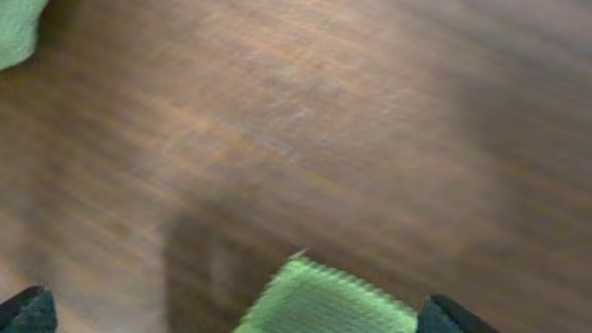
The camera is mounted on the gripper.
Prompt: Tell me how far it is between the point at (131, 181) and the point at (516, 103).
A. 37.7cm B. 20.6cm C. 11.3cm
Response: C. 11.3cm

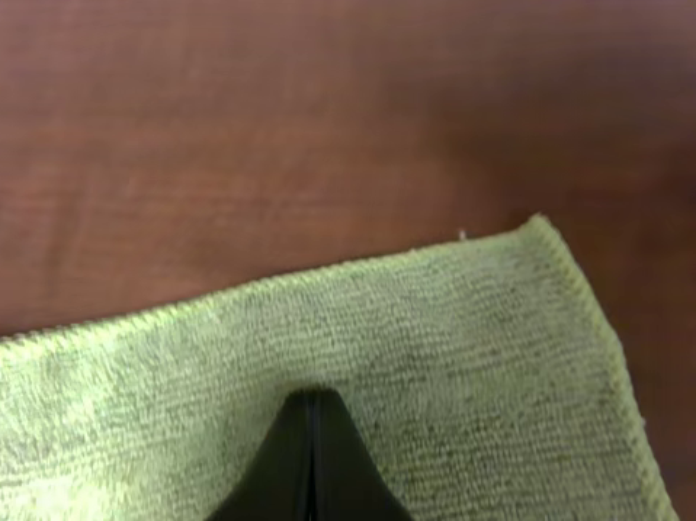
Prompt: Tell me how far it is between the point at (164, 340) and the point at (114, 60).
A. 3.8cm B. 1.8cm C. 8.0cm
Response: C. 8.0cm

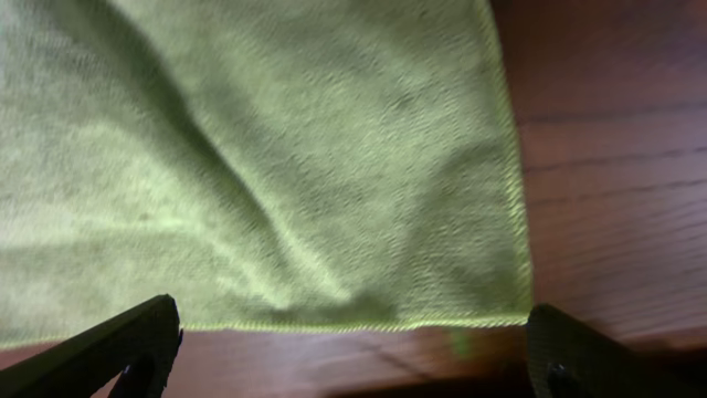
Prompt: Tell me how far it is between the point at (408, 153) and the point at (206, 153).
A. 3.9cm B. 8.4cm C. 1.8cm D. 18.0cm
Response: B. 8.4cm

